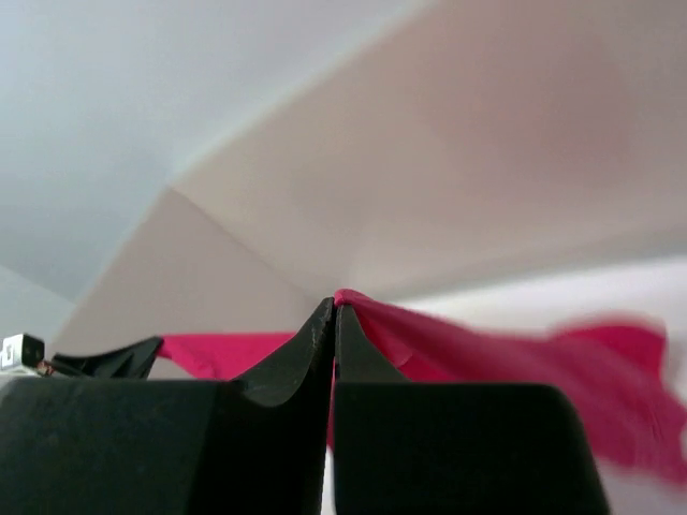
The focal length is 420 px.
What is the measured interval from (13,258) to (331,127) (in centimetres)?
147.0

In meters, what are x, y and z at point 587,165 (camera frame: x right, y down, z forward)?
(0.343, -0.130, 0.611)

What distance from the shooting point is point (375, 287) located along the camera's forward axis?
1044 mm

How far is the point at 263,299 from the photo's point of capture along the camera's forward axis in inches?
42.28

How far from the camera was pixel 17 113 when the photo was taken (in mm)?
877

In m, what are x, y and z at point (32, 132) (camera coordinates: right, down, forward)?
(-0.706, -0.269, 0.917)

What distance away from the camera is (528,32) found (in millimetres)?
487

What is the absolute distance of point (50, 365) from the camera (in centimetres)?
50.4

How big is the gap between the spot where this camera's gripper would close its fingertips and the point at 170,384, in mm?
115

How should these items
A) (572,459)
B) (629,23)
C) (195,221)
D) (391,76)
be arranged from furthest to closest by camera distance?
(195,221) → (391,76) → (629,23) → (572,459)

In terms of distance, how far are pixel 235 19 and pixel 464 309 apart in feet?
2.23

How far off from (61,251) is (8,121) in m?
0.57

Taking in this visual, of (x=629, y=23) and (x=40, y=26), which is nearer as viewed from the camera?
(x=629, y=23)

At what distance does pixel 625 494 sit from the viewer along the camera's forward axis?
1.766ft

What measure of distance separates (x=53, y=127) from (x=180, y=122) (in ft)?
1.08

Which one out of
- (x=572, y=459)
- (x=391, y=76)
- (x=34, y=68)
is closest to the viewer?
(x=572, y=459)

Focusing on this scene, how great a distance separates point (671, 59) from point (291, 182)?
1.936 feet

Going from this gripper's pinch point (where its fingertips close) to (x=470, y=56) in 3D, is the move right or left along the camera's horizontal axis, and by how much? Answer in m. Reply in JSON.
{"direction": "right", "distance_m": 0.154}

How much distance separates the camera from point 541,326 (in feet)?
2.50

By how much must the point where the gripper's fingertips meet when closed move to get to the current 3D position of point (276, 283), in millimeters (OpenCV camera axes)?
(-197, 58, 966)

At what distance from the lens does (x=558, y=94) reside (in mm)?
537

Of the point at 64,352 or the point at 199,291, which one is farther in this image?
the point at 199,291

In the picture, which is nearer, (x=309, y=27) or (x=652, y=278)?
(x=309, y=27)

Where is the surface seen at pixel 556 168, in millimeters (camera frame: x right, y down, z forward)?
(306, -129, 629)

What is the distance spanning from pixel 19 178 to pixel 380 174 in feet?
3.20

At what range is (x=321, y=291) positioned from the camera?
1133 millimetres

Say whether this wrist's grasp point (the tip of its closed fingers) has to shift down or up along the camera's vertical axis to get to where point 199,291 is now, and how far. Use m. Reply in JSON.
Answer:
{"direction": "down", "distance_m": 0.064}
